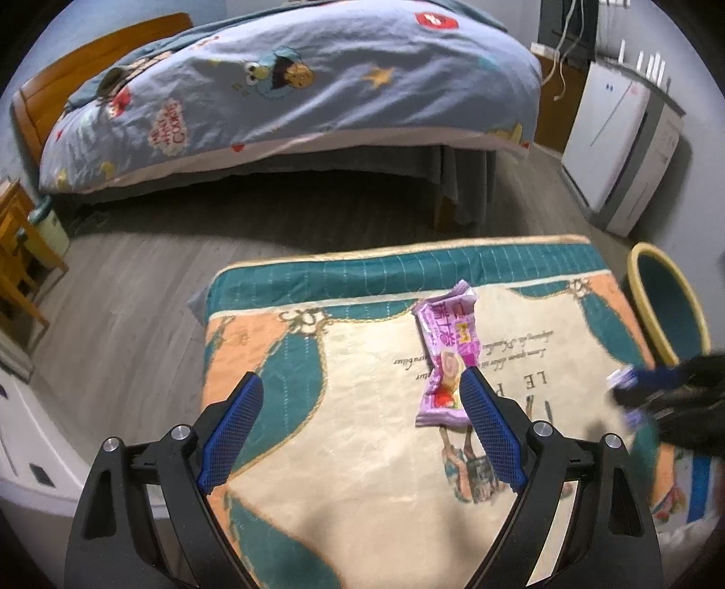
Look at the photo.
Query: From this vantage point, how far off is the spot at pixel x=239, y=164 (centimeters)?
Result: 52.6 centimeters
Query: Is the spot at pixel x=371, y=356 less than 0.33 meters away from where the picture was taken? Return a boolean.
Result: True
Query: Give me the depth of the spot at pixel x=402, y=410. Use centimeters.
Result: 21.2 centimeters
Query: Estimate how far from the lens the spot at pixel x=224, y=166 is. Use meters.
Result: 0.538 meters
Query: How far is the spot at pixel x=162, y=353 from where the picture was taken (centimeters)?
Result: 48.0 centimeters
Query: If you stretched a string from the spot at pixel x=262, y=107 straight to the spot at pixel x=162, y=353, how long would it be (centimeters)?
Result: 55.2 centimeters
